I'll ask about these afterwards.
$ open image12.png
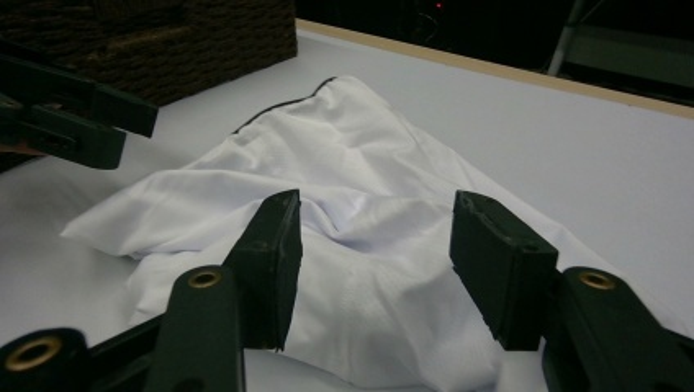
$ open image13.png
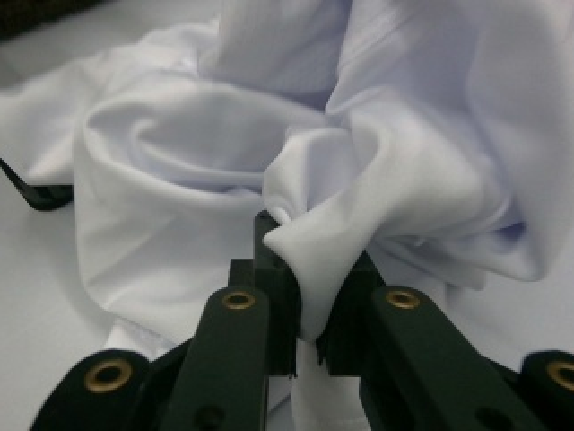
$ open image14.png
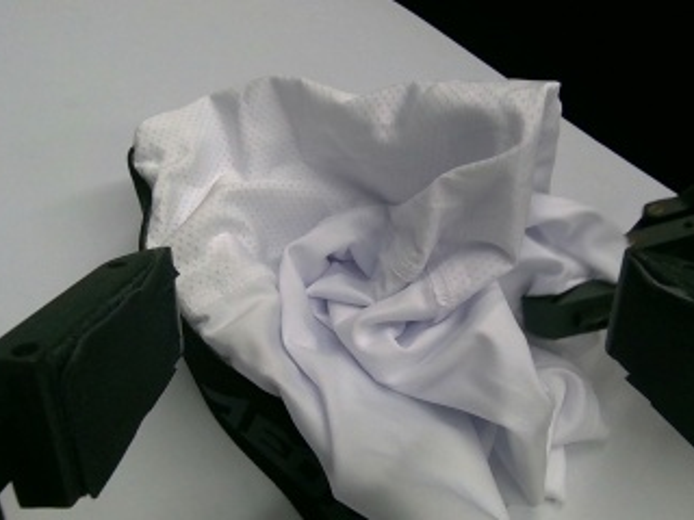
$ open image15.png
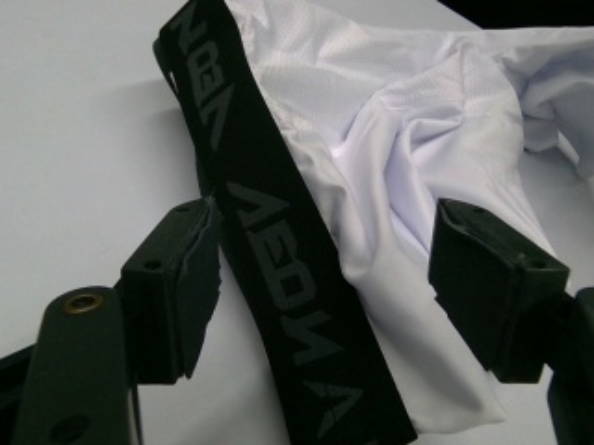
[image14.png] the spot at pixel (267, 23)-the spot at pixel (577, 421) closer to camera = the spot at pixel (577, 421)
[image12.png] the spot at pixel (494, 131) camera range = 33 centimeters
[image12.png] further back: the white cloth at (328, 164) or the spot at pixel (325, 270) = the white cloth at (328, 164)
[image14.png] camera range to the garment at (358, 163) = 17 centimeters
